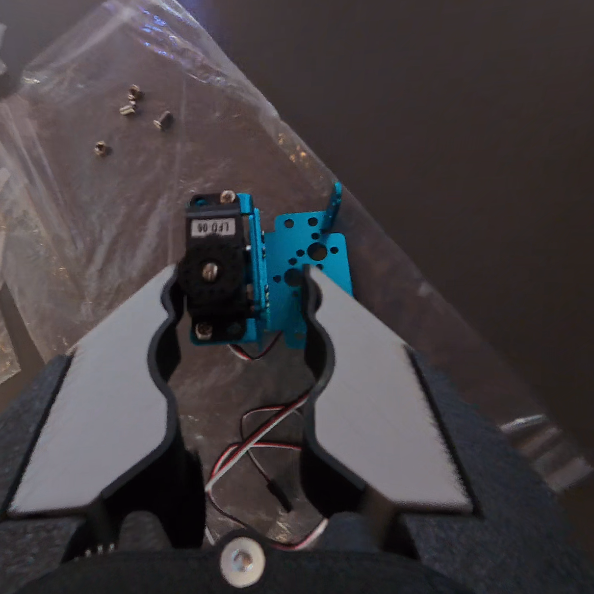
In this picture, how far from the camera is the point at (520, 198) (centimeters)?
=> 15.9 centimeters
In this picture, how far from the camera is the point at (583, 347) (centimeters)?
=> 15.0 centimeters
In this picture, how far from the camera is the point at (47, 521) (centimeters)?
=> 5.5 centimeters
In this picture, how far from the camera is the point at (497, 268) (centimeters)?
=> 15.8 centimeters
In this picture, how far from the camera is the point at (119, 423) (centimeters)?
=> 7.1 centimeters
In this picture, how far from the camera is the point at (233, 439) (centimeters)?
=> 17.2 centimeters
